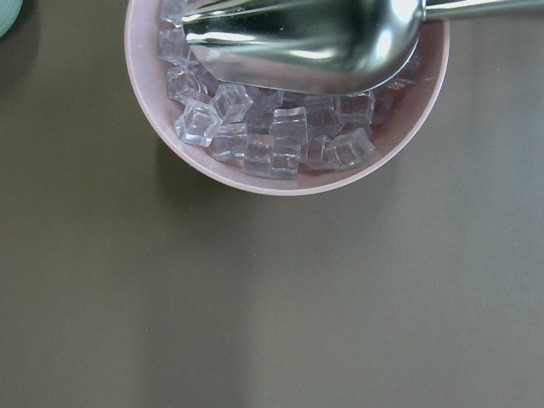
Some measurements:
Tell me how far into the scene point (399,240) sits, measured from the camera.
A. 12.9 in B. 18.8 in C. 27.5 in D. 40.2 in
A

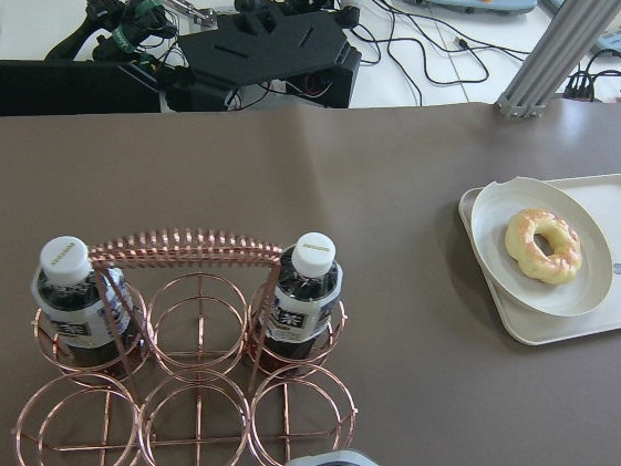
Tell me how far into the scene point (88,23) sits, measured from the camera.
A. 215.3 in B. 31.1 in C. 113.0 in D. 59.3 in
B

